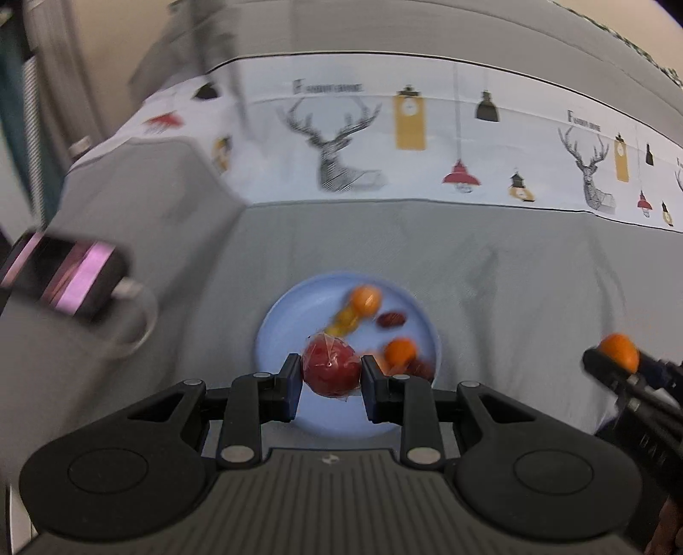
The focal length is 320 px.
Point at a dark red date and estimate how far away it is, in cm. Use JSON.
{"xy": [389, 319], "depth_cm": 36.8}
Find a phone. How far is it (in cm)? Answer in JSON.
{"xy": [74, 278], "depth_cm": 20.9}
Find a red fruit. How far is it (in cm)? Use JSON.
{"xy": [331, 363], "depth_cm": 13.6}
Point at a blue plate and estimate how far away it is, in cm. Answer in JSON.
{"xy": [304, 311], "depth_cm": 38.2}
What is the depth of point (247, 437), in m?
0.066
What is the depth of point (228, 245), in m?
0.448
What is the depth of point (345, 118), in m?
0.543
